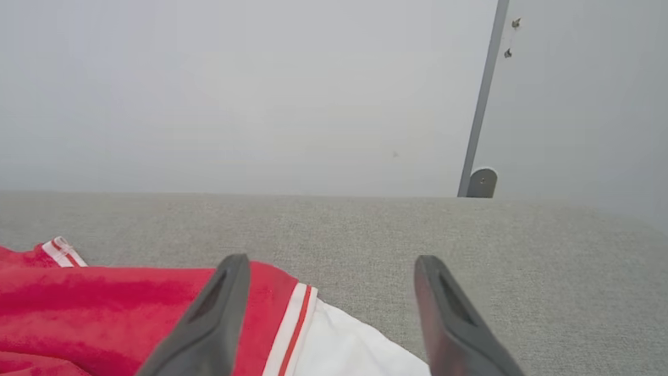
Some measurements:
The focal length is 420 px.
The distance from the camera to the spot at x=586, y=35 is 560 mm.
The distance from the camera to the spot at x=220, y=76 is 532 mm.
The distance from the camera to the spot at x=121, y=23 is 494 mm.
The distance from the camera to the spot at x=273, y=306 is 280 mm.
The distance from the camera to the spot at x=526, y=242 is 374 mm.
